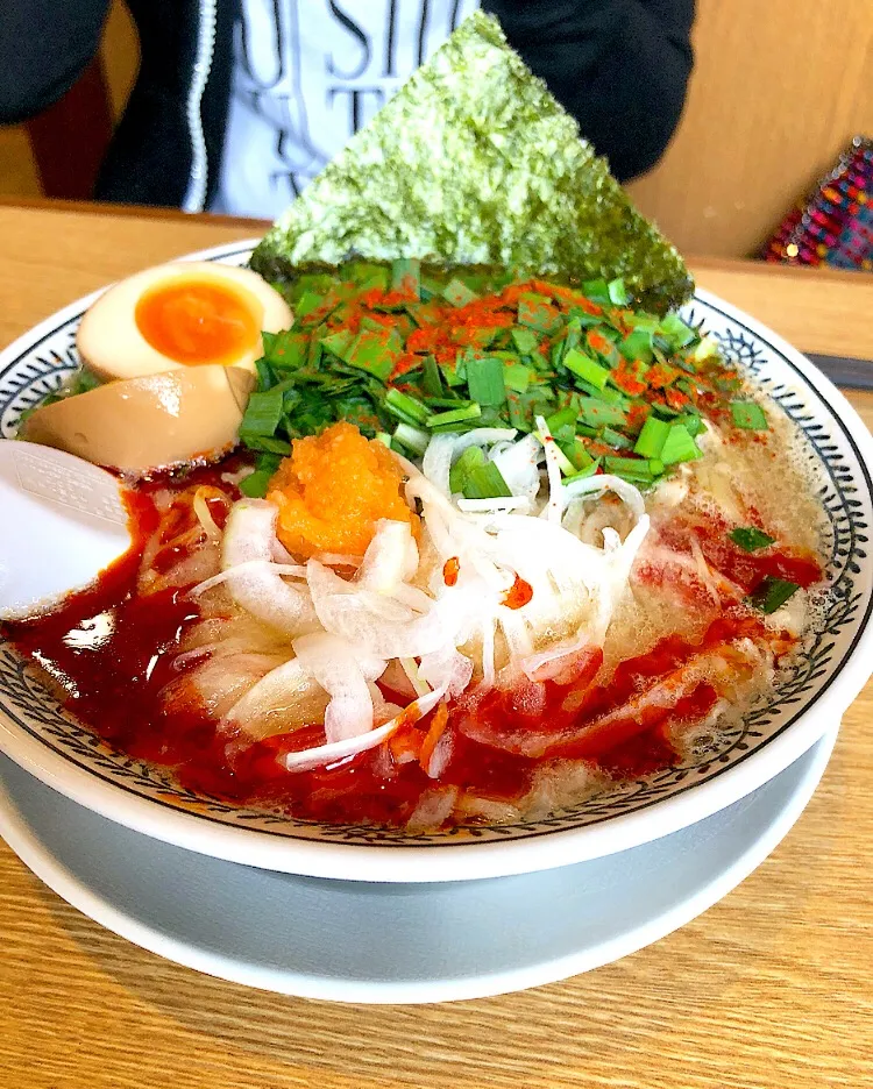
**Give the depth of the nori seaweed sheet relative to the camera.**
0.354 m

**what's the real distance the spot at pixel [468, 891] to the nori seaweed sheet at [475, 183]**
0.200 m

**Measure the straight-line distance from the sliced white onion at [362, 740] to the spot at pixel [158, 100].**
0.295 m

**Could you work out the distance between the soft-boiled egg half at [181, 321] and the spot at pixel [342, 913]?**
0.164 m

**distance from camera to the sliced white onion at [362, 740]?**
0.245 m

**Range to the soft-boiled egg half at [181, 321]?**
0.330 m

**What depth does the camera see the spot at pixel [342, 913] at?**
0.242 m

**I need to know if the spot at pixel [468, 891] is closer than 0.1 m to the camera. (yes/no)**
no

